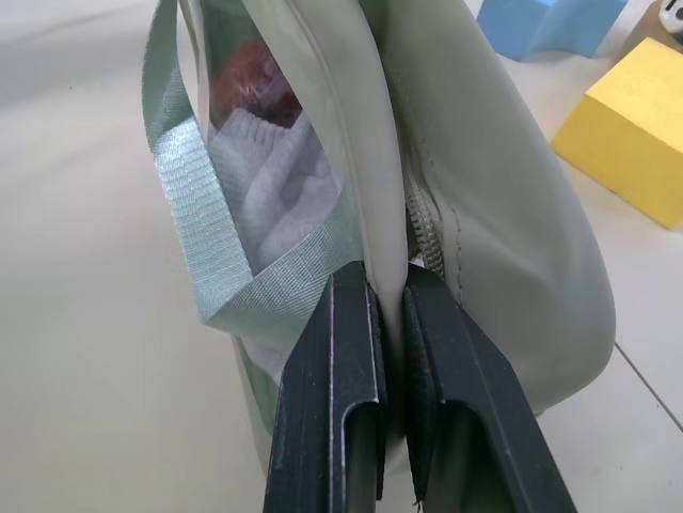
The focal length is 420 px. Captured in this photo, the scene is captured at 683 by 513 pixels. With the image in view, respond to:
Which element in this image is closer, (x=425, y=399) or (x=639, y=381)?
(x=425, y=399)

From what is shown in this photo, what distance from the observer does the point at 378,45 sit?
88 millimetres

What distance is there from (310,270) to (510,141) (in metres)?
0.05

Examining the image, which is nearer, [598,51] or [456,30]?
[456,30]

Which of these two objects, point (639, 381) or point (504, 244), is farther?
point (639, 381)

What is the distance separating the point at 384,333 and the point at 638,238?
10.69 inches

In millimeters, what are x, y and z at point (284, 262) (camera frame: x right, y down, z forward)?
(-13, 2, 105)

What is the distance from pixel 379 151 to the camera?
8.0 centimetres

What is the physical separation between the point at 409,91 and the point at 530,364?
0.06m

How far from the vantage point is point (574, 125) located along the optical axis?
10.67 inches

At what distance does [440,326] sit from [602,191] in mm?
282

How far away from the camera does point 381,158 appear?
0.263 feet

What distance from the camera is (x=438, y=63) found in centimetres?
8.5

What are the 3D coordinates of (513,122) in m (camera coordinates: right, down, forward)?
(0.036, -0.027, 0.085)

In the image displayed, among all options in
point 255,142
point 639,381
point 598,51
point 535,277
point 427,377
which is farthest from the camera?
point 598,51

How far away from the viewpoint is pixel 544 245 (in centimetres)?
8.5

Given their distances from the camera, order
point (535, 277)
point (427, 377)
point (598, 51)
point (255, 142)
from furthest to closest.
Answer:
point (598, 51) → point (255, 142) → point (535, 277) → point (427, 377)

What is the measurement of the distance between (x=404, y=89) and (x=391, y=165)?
20 millimetres

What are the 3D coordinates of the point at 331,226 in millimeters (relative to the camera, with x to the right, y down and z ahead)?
(-1, -7, 99)

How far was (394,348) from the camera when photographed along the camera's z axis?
0.08 m

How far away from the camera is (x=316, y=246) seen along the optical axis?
10.2 cm

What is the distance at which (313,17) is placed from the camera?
0.252 feet
